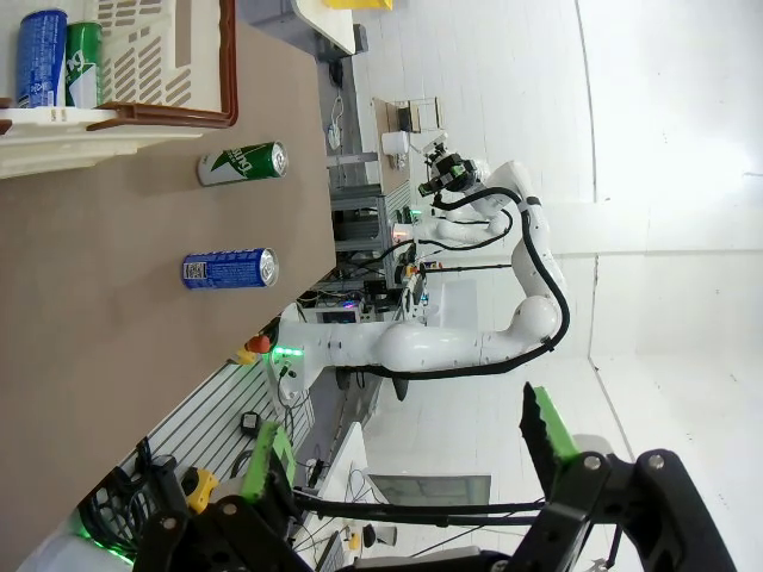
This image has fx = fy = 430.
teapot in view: 0
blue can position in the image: x=229, y=268
